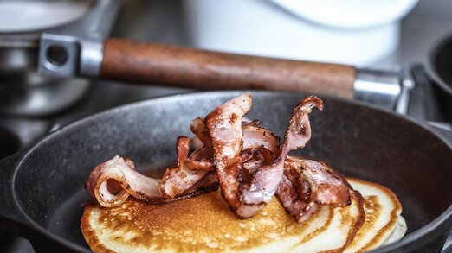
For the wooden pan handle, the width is 0.025 meters.
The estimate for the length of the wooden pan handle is 0.179 meters.
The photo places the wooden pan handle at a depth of 0.762 meters.
